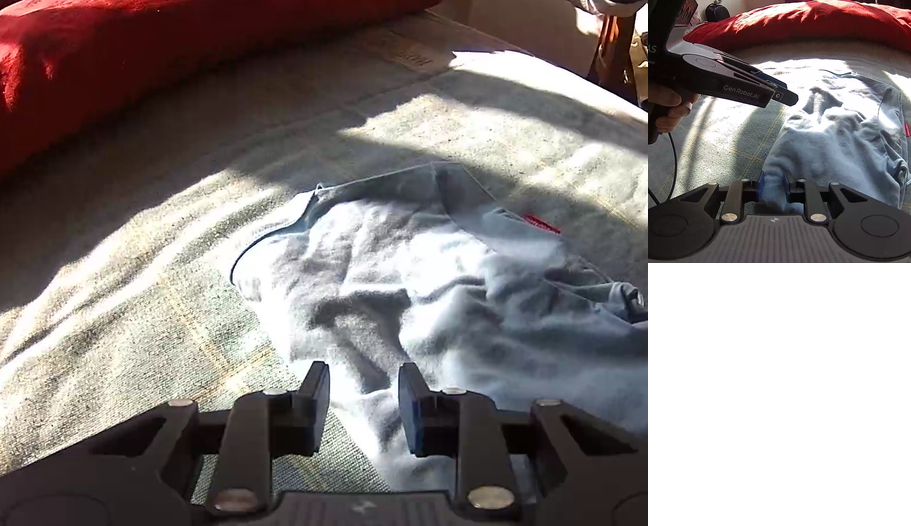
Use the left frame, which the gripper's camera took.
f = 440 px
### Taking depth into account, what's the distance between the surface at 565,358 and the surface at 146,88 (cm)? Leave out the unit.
46

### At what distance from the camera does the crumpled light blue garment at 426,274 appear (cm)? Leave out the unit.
25

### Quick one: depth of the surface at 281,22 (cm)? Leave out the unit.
48

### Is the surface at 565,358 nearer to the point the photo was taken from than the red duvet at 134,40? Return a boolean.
true

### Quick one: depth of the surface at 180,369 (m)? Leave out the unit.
0.24

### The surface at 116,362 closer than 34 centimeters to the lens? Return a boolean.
true

